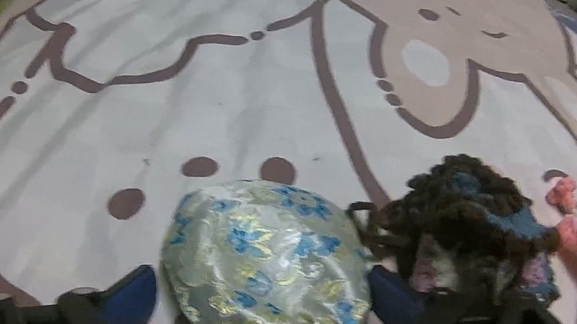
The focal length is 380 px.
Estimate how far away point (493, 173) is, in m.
0.152
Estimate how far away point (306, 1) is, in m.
0.324
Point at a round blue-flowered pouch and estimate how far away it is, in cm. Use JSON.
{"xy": [266, 264], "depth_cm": 12.8}
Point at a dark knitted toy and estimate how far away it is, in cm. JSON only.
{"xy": [475, 212], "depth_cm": 12.5}
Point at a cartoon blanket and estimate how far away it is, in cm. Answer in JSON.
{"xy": [156, 65], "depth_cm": 25.2}
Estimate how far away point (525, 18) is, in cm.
35.5
